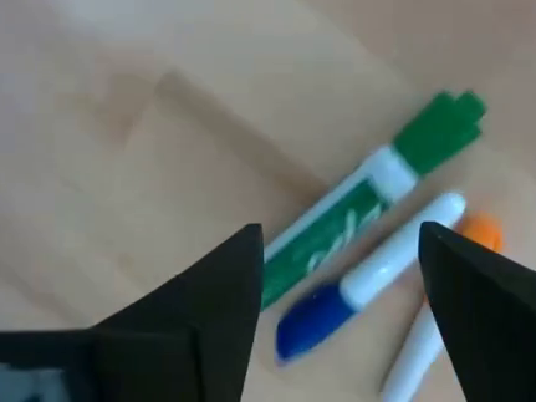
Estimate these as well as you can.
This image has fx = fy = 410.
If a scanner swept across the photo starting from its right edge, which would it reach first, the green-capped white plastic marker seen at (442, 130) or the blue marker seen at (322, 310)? The green-capped white plastic marker
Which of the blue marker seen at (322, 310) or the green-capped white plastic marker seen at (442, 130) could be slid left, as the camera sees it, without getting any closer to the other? The blue marker
